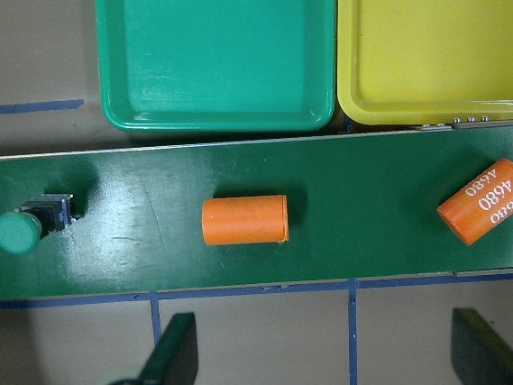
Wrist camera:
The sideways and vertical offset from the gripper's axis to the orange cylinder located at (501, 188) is 19.2 cm right and 1.1 cm up.
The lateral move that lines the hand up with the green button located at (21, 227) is 25.1 cm left.
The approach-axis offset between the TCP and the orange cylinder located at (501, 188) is 25.0 cm.
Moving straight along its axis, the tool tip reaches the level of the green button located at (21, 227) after 20.9 cm.
